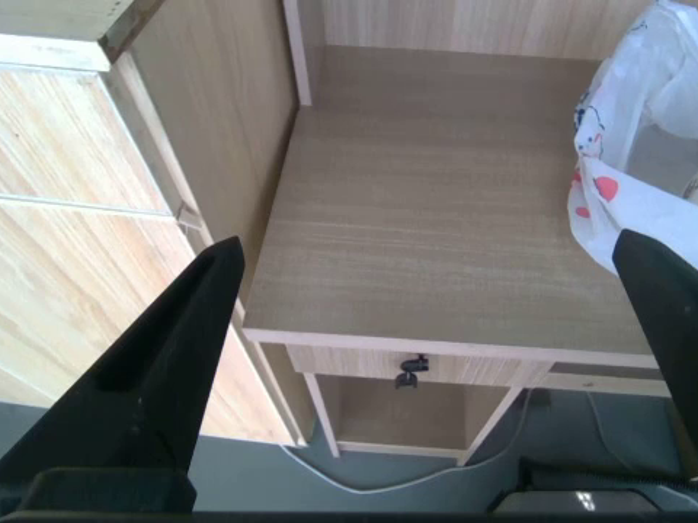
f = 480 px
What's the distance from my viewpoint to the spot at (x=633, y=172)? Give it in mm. About 548 mm
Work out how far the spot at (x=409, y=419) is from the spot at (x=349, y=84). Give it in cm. About 65.7 cm
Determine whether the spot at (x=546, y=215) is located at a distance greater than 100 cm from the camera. No
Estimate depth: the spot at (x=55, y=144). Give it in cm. About 34.1 cm
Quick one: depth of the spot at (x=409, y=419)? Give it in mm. About 977 mm
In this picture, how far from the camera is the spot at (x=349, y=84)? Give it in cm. About 65.8 cm
